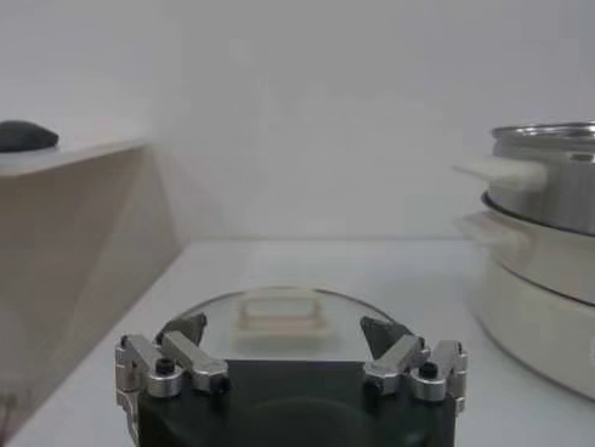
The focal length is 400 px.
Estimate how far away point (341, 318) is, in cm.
50.2
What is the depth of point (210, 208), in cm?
78.5
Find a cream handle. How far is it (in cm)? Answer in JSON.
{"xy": [513, 174], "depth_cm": 33.3}
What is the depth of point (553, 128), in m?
0.458
